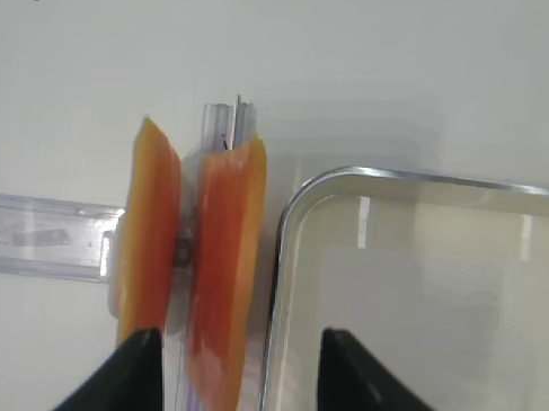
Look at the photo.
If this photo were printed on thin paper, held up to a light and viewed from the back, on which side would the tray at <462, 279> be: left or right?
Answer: left
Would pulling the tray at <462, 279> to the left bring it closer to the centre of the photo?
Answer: yes
